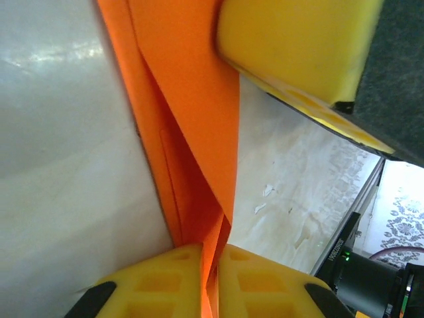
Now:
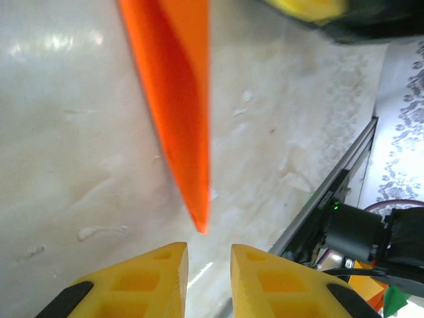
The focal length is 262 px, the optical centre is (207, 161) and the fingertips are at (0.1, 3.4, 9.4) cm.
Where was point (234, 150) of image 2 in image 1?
[253, 244]
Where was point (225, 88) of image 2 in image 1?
[248, 193]
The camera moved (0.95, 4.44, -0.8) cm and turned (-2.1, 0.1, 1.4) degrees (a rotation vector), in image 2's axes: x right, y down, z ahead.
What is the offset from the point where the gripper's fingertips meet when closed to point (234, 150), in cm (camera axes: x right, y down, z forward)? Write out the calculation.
In image 1: (253, 244)
Lens distortion: small
With the camera's turn undone = (253, 244) rotated by (2.1, -0.1, -1.4) degrees = (254, 232)
Parallax in y = 232 - 150 = 82 px
Pixels from centre = 232 - 161 = 71 px
Depth = (focal length · move down - pixels from centre · move ahead) / parallax = (262 · 4.44 - 71 · (-0.8)) / 82 = (1163.28 - (-56.8)) / 82 = 1220.08 / 82 = 14.9 cm
Right of the camera = (x - centre x) · depth / focal length = (234 - 207) · 14.9 / 262 = 1.5 cm
Down from the camera = (y - centre y) · depth / focal length = (150 - 161) · 14.9 / 262 = -0.6 cm
Offset = (right, down, depth) - fingertips = (1.5, -0.6, 14.9) - (0.1, 3.4, 9.4) = (1.4, -4.0, 5.5) cm
Between the fingers? no
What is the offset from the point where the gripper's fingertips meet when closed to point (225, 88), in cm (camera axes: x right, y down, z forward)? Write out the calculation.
In image 1: (248, 193)
Lens distortion: small
With the camera's turn undone = (248, 193) rotated by (2.1, -0.1, -1.4) degrees = (248, 182)
Parallax in y = 182 - 88 = 94 px
Pixels from centre = 182 - 161 = 21 px
Depth = (focal length · move down - pixels from centre · move ahead) / parallax = (262 · 4.44 - 21 · (-0.8)) / 94 = (1163.28 - (-16.8)) / 94 = 1180.08 / 94 = 12.6 cm
Right of the camera = (x - centre x) · depth / focal length = (225 - 207) · 12.6 / 262 = 0.9 cm
Down from the camera = (y - centre y) · depth / focal length = (88 - 161) · 12.6 / 262 = -3.5 cm
Offset = (right, down, depth) - fingertips = (0.9, -3.5, 12.6) - (0.1, 3.4, 9.4) = (0.8, -6.9, 3.2) cm
Between the fingers? no
